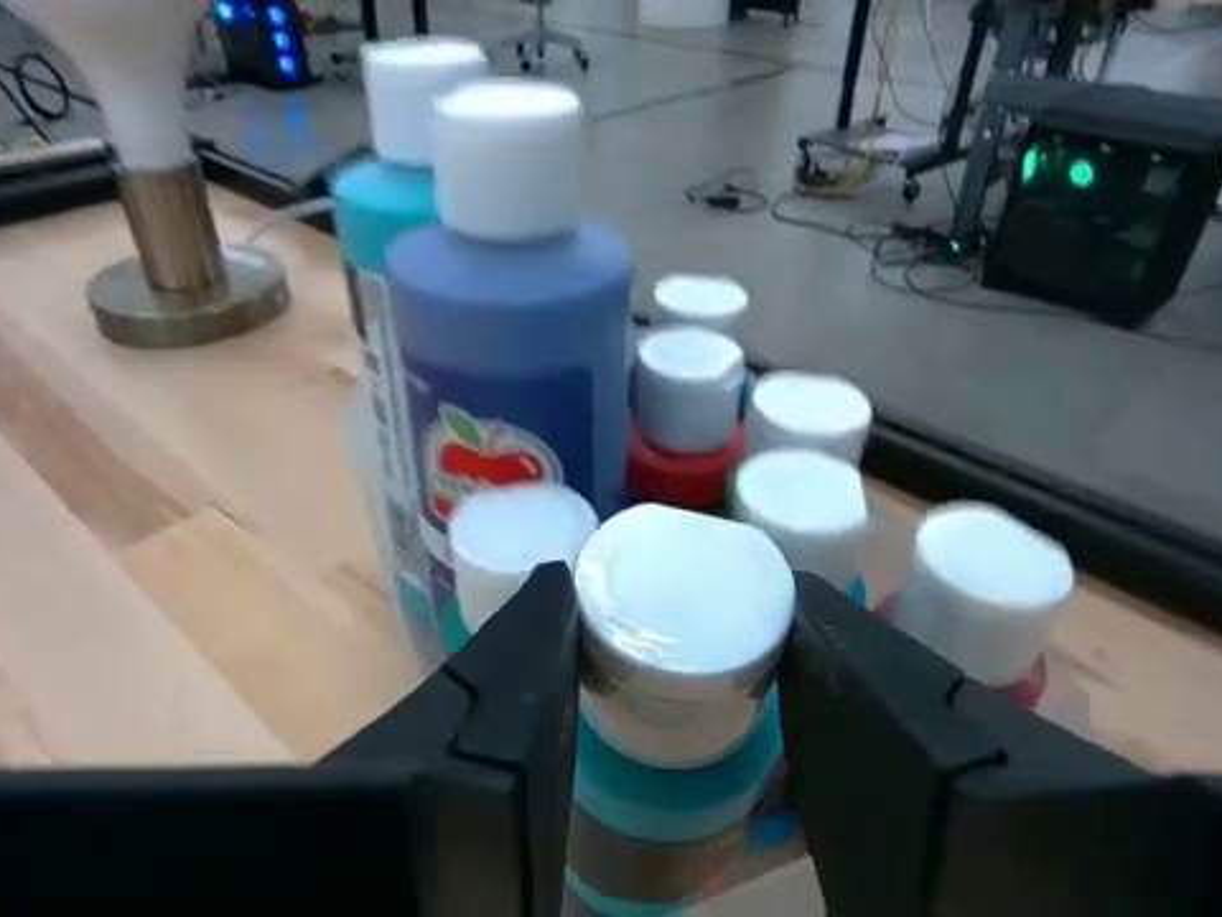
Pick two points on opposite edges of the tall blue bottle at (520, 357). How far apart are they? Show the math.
Real size ~ 4.4 cm
Opposite edges: (408, 372), (627, 344)
Size in pixels = sqrt((627 - 408)**2 + (372 - 344)**2) = 221 px
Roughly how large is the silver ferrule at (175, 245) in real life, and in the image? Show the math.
Real size ~ 6.0 cm
Opposite edges: (158, 170), (186, 292)
Size in pixels = sqrt((186 - 158)**2 + (292 - 170)**2) = 125 px
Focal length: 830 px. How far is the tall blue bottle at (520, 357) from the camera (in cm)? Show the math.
Distance = focal length * real size / size in pixels = 830 * 4.4 / 221 = 16.5 cm
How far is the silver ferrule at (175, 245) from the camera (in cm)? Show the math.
Distance = focal length * real size / size in pixels = 830 * 6.0 / 125 = 39.8 cm
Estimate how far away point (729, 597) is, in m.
0.10
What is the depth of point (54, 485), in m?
0.32
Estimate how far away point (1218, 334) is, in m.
2.48
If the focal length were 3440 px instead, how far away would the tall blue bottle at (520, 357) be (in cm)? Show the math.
Distance = focal length * real size / size in pixels = 3440 * 4.4 / 221 = 68.5 cm
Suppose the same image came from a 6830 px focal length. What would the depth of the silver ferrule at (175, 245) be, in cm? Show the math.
Distance = focal length * real size / size in pixels = 6830 * 6.0 / 125 = 327.8 cm
